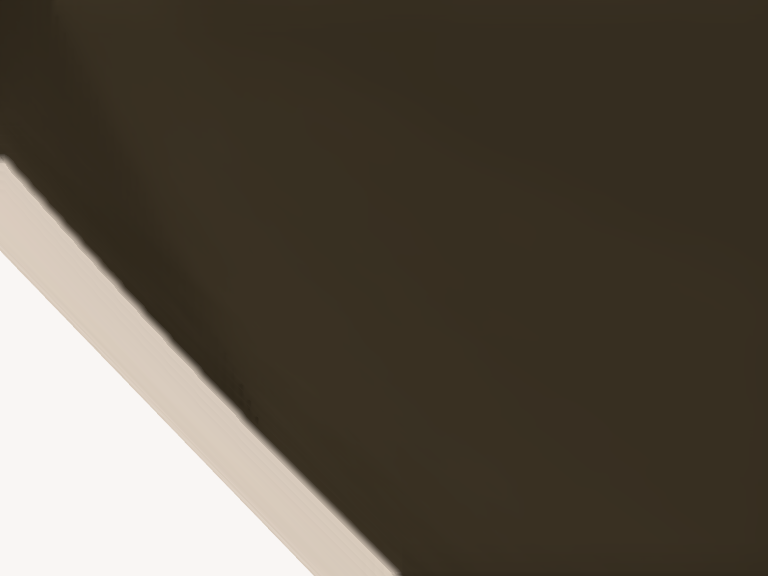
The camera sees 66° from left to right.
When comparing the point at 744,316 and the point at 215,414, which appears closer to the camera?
the point at 215,414

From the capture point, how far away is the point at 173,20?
22.9cm

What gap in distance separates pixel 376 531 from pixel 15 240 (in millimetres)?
870

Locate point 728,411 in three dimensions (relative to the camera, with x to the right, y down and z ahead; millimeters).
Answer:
(92, 33, 158)

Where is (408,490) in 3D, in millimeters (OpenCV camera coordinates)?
(21, 175, 509)

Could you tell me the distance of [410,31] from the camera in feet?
0.48

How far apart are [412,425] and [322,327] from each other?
0.274 ft

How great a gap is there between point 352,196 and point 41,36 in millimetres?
272

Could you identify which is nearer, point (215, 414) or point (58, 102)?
point (215, 414)

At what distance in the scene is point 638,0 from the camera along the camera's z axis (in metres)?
0.10

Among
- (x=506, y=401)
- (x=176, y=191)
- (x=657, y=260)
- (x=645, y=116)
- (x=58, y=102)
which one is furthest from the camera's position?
(x=58, y=102)

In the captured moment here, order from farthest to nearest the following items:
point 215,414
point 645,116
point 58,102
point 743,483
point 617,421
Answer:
point 58,102 → point 617,421 → point 743,483 → point 645,116 → point 215,414

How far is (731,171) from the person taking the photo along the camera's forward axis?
11.2cm

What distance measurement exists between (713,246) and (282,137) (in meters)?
0.16

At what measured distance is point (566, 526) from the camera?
0.987 feet

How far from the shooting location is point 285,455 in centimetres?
102.1

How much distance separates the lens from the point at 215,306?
0.56 m

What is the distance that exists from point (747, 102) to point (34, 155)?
31.14 inches

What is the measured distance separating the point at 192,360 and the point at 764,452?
0.99 m

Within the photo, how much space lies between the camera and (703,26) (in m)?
0.10

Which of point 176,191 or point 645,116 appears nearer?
point 645,116

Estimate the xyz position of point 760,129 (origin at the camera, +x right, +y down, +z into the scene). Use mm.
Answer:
(66, -28, 103)

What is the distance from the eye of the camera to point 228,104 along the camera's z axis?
245mm
